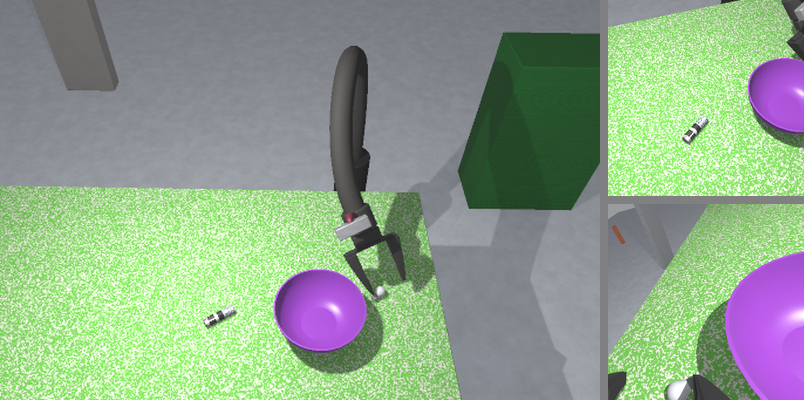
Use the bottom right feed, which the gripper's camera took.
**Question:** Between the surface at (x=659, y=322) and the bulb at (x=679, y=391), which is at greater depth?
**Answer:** I think the surface at (x=659, y=322).

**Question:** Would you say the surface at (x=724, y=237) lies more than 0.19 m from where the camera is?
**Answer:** yep

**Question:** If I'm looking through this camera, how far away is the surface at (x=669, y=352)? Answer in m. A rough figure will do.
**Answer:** Around 0.19 m.

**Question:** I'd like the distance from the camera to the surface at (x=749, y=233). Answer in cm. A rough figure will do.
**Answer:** 37 cm or so.

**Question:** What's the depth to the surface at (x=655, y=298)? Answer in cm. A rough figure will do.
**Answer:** Around 27 cm.

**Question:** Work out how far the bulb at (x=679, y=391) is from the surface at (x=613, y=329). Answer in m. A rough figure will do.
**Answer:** Just about 1.30 m.

